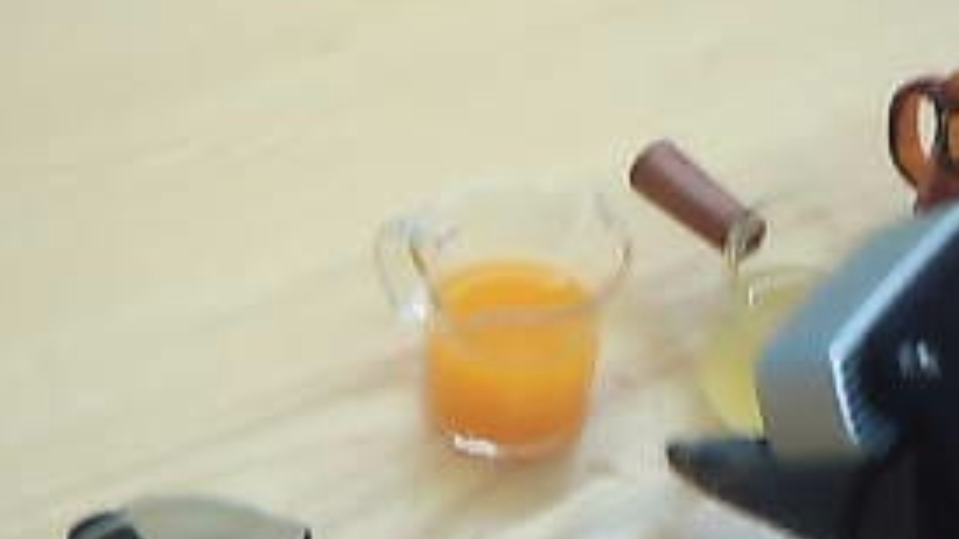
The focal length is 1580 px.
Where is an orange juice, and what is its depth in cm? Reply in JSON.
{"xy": [516, 323], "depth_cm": 43.2}
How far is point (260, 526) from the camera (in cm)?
36.2
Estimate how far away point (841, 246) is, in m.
0.528
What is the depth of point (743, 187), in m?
0.549
